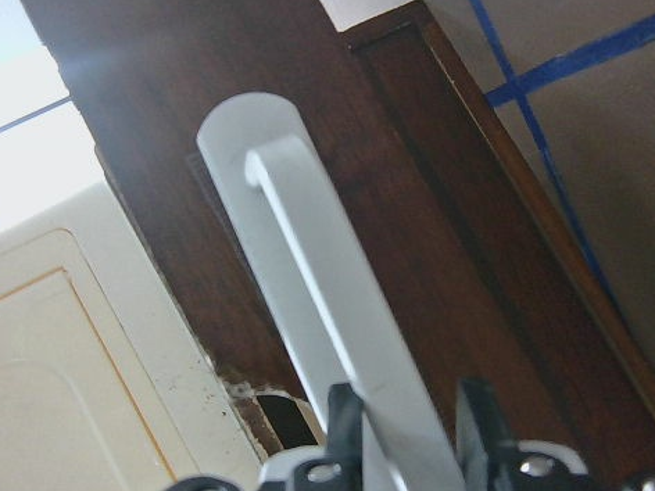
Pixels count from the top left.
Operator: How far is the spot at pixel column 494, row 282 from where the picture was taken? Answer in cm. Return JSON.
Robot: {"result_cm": 35.2}
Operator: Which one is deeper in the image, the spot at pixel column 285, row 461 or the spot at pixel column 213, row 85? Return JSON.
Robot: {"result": "spot at pixel column 213, row 85"}
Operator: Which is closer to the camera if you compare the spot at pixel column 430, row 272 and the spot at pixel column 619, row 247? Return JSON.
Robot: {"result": "spot at pixel column 430, row 272"}
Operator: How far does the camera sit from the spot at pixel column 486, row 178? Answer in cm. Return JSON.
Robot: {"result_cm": 36.4}
